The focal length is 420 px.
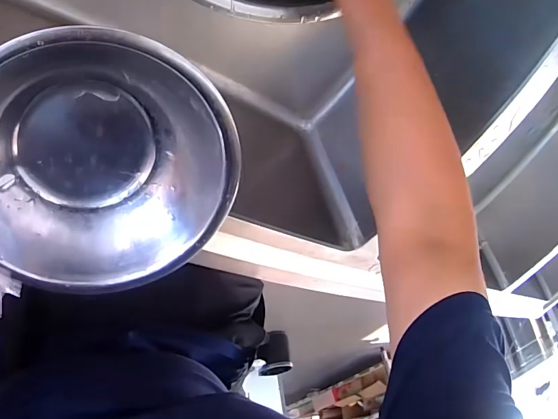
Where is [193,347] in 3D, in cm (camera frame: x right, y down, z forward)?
(-9.2, 16.6, 47.6)

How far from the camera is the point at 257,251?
0.48 metres

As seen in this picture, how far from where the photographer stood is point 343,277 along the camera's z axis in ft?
1.81

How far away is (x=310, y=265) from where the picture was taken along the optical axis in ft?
1.71

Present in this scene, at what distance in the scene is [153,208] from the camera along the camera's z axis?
0.985 ft

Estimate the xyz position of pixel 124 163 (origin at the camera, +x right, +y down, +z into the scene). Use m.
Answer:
(-0.108, -0.032, 0.282)

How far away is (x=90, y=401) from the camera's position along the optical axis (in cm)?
28.8

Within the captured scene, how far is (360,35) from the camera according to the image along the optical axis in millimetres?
351

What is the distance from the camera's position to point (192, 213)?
0.28 metres

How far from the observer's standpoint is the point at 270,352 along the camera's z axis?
245.3cm

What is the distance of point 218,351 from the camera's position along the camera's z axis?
49.8 cm

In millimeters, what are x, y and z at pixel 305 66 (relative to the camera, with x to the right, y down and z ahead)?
(49, -225, 655)
